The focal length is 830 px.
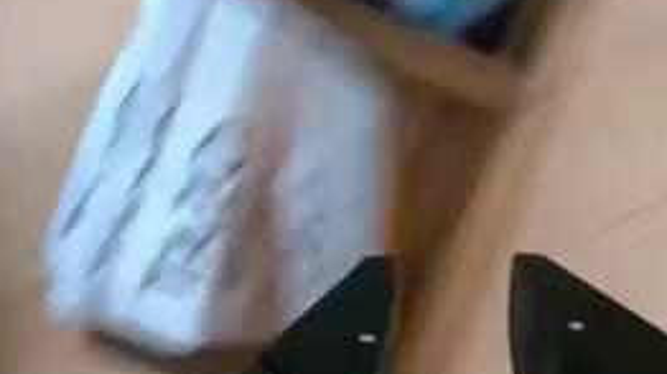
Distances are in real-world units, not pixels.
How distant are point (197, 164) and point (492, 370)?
11.8 centimetres

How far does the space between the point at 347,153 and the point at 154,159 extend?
2.17 inches

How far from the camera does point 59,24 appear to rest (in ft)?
0.746

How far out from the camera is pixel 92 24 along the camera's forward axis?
228mm

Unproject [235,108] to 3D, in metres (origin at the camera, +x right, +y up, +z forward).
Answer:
(-0.019, 0.015, 0.157)

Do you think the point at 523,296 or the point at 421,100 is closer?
the point at 523,296

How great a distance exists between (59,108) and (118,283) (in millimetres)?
91

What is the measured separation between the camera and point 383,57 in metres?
0.194

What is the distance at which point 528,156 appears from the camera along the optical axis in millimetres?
232

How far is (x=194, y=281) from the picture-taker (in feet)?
0.514

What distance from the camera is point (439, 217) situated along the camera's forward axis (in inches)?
9.03

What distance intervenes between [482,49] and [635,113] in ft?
0.192

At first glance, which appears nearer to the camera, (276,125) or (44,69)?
(276,125)

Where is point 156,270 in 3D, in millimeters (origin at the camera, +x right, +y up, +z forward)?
(-33, -15, 155)

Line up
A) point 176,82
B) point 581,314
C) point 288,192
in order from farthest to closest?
point 288,192, point 176,82, point 581,314

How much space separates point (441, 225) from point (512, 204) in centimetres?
2.1

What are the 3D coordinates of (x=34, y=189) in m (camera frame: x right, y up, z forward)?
(-0.082, 0.000, 0.227)

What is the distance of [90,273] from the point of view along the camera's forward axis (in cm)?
15.2

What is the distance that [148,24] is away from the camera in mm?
152

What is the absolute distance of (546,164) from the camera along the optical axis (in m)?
0.232

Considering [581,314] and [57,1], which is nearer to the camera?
[581,314]

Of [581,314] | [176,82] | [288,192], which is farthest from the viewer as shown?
[288,192]

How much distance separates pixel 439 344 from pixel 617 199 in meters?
0.065
